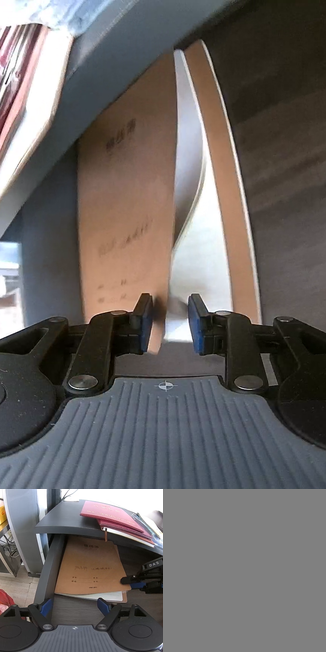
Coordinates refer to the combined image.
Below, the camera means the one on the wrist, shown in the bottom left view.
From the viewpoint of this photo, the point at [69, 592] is 0.210 m away.
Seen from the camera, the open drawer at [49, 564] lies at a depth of 0.173 m.
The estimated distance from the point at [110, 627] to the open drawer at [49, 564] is 0.152 m.
